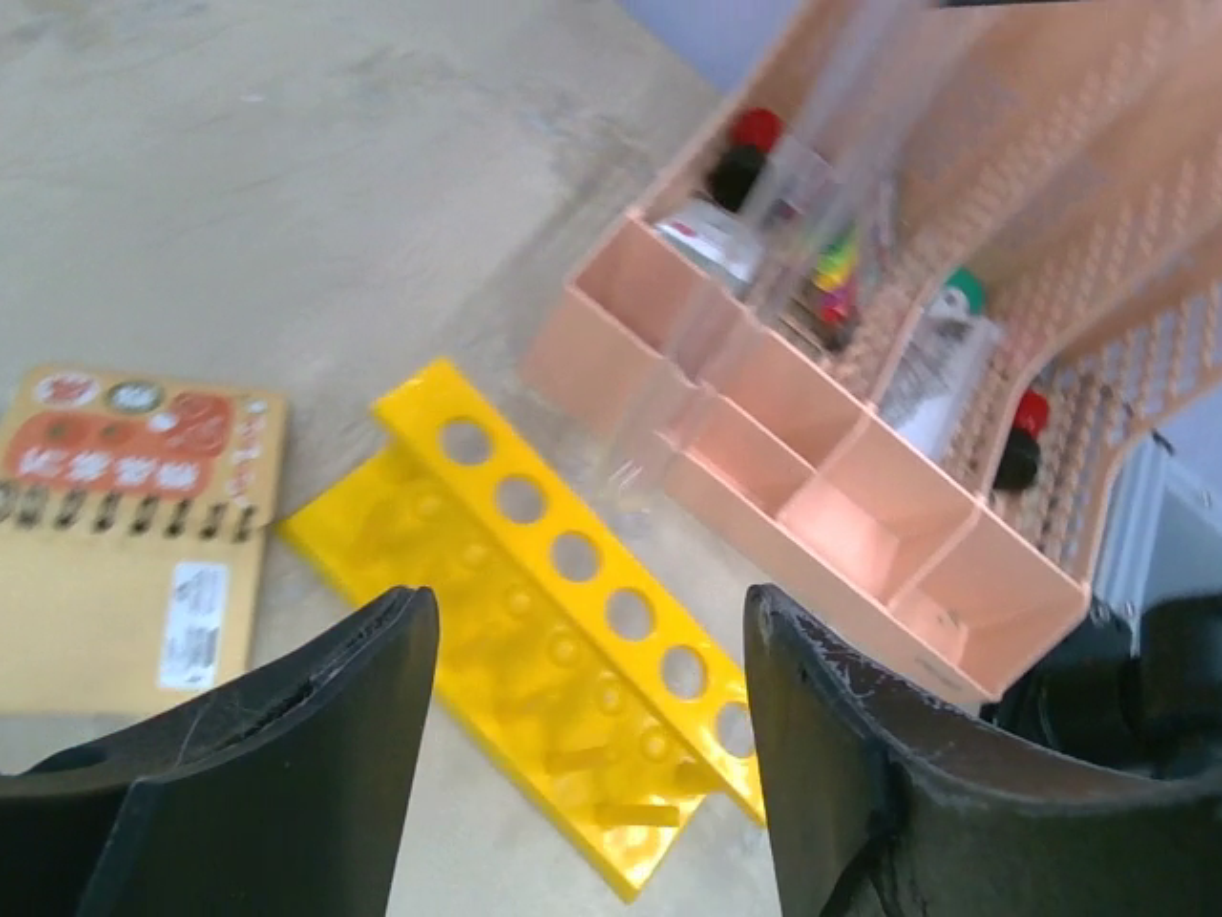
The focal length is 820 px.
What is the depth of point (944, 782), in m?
0.062
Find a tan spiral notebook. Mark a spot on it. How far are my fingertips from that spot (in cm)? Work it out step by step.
Where the fingertips would meet: at (587, 605), depth ≈ 14.8 cm
Tan spiral notebook: at (115, 514), depth ≈ 32.0 cm
Forward = object depth - fingertip depth = 32.0 - 14.8 = 17.2 cm
Right of the fingertips ≈ -19.5 cm
Down from the fingertips ≈ -0.6 cm
Distance = √(forward² + right² + down²) = √(17.2² + (-19.5)² + (-0.6)²) = 26.0 cm
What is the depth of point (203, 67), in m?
0.449
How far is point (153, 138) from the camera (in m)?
0.421
